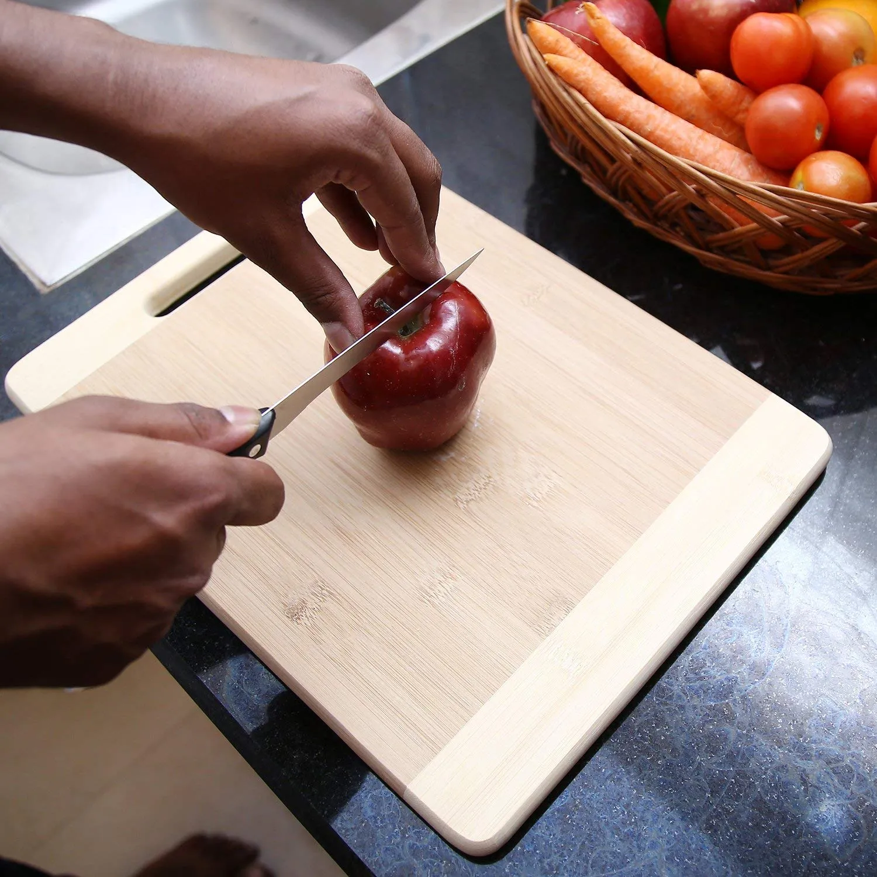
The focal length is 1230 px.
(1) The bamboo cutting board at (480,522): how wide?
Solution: 28.3 cm.
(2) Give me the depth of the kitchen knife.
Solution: 60.4 cm.
